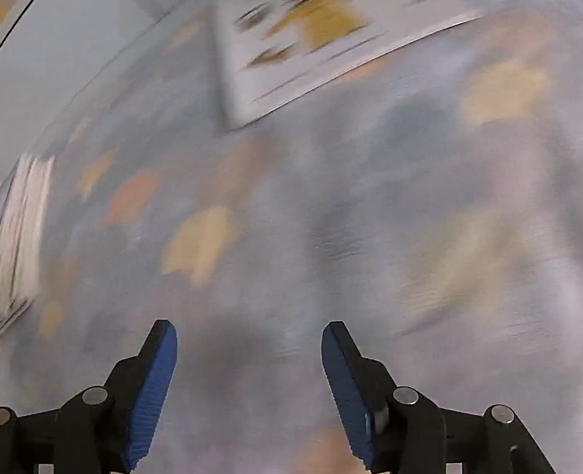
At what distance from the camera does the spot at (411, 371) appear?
Close to 0.123 m.
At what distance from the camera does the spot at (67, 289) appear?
Close to 0.248 m.
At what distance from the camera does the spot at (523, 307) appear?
Close to 0.110 m.
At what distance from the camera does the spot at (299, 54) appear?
Close to 0.206 m.
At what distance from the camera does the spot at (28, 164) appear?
Close to 0.353 m.
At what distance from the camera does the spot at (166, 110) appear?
Close to 0.262 m.
